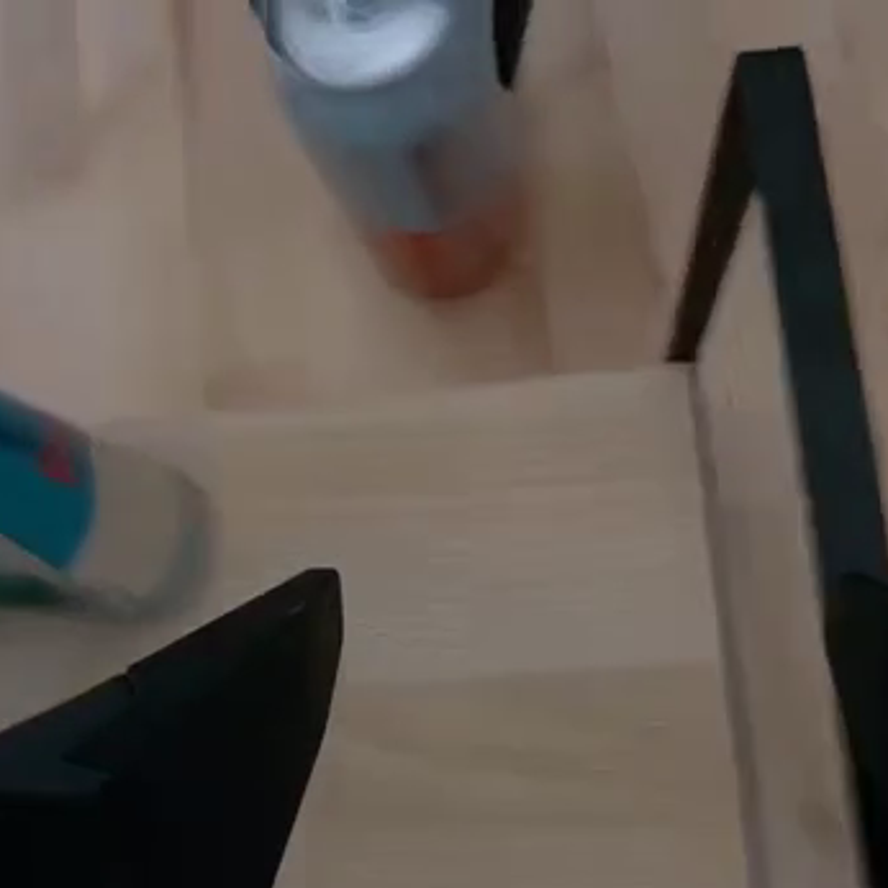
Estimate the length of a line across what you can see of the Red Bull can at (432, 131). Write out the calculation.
Real span ≈ 6.6 cm
Opposite edges: (311, 158), (517, 113)
Span in pixels = √((517 - 311)² + (158 - 113)²) = 211 px
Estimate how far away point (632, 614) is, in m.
0.247
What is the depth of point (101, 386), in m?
0.333
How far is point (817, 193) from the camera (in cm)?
12.7
